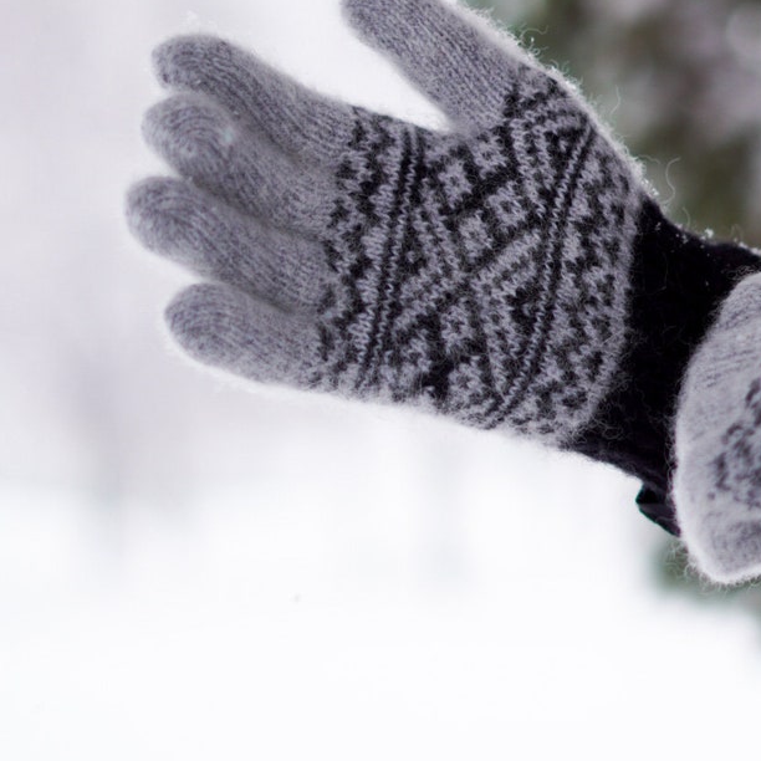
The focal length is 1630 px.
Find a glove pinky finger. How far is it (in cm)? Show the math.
Location: (245, 336)
Opposite edges: (169, 304), (323, 367)
Size in the image = sqrt((323 - 169)**2 + (367 - 304)**2) = 166 px
Real size ~ 5.7 cm
Distance from the camera = focal length * real size / size in the image = 1630 * 5.7 / 166 = 56.0 cm
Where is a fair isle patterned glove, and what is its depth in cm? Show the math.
Location: (425, 236)
Opposite edges: (147, 121), (691, 342)
Size in the image = sqrt((691 - 147)**2 + (342 - 121)**2) = 587 px
Real size ~ 21.0 cm
Distance from the camera = focal length * real size / size in the image = 1630 * 21.0 / 587 = 58.3 cm
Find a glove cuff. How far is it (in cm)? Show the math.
Location: (660, 350)
Opposite edges: (641, 504), (690, 234)
Size in the image = sqrt((690 - 641)**2 + (504 - 234)**2) = 274 px
Real size ~ 10.1 cm
Distance from the camera = focal length * real size / size in the image = 1630 * 10.1 / 274 = 60.1 cm
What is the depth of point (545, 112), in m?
0.59
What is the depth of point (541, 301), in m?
0.58
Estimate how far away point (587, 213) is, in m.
0.59
